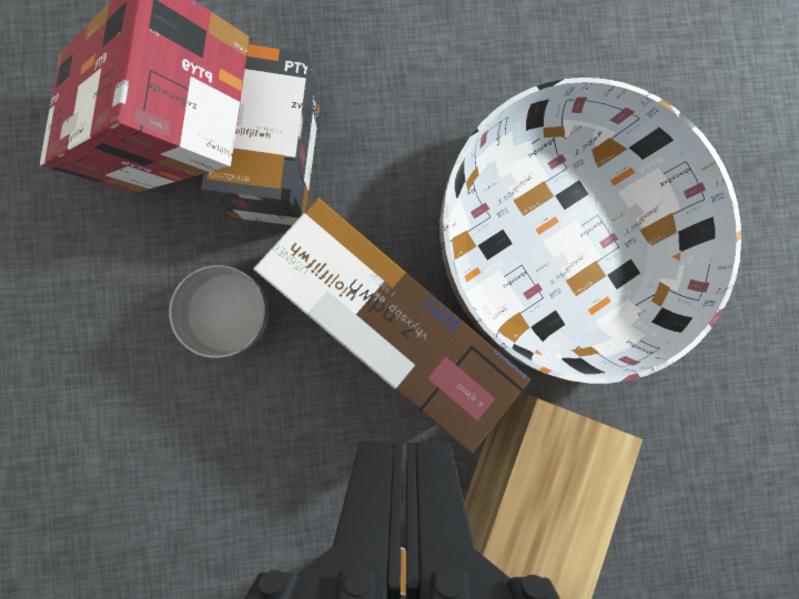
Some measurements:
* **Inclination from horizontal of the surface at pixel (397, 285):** 0 degrees
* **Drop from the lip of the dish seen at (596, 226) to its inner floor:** 1.6 in
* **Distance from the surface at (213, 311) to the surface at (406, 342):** 4.5 in
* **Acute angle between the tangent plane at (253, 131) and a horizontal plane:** 0 degrees
